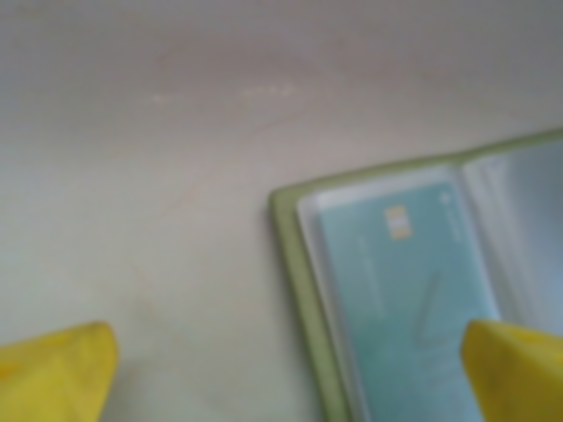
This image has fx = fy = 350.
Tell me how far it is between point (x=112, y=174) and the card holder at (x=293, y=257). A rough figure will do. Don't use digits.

Seven centimetres

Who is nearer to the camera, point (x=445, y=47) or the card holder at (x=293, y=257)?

The card holder at (x=293, y=257)

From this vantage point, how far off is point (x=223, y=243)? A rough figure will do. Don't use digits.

Twelve centimetres

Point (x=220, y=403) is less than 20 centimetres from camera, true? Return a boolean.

True

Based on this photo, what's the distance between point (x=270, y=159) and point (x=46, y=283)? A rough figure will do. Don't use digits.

Nine centimetres

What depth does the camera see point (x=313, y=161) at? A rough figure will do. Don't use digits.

Thirteen centimetres

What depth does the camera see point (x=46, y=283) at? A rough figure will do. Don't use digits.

Eleven centimetres

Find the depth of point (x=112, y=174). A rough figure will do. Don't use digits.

Twelve centimetres

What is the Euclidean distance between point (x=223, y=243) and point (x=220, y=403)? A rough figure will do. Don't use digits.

Five centimetres

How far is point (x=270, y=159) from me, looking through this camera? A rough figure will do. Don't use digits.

Thirteen centimetres

